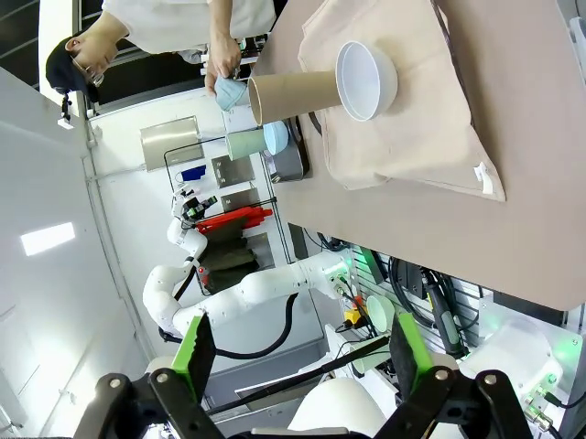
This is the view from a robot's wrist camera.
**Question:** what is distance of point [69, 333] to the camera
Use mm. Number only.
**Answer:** 2126

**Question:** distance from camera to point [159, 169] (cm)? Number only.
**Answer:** 394.6

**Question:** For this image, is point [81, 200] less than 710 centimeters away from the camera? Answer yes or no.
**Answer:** Yes.

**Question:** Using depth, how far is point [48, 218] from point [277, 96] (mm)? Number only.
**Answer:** 2728

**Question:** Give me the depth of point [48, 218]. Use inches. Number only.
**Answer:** 89.9

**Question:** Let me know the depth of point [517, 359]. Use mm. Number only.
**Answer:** 401

